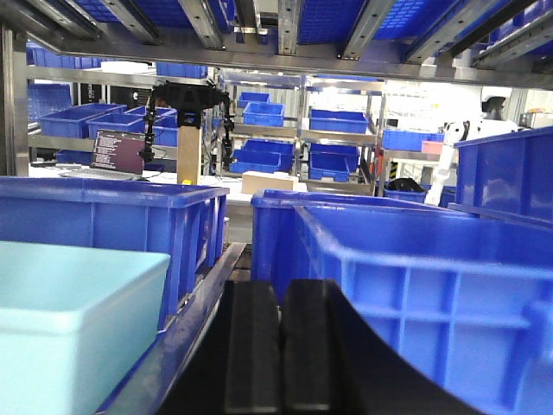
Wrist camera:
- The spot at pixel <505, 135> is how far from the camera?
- 74.9 cm.
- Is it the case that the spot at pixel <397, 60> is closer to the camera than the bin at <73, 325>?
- No.
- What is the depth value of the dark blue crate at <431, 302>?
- 23.8 cm.
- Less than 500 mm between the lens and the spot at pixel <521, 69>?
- No.
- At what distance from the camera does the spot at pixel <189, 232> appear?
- 61.6 cm.
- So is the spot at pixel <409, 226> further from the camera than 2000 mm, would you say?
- No.
